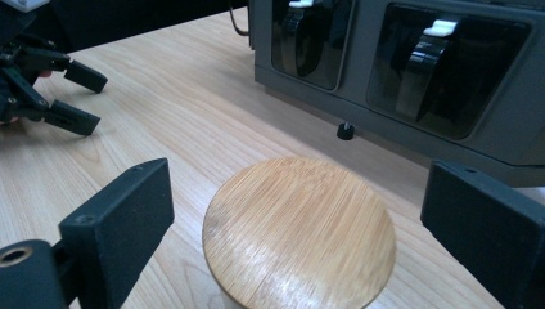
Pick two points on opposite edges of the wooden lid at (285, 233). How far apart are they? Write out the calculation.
Physical size: about 6.5 cm
Opposite edges: (203, 233), (393, 233)
Size in pixels = 393 - 203 = 190 px
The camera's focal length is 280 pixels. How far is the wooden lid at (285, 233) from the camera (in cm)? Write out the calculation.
Distance from the camera = focal length * physical size / size in pixels = 280 * 6.5 / 190 = 9.6 cm
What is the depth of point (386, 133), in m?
0.241
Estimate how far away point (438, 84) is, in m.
0.188
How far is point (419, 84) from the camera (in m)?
0.175
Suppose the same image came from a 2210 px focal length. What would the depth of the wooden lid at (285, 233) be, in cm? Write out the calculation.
Distance from the camera = focal length * physical size / size in pixels = 2210 * 6.5 / 190 = 75.6 cm
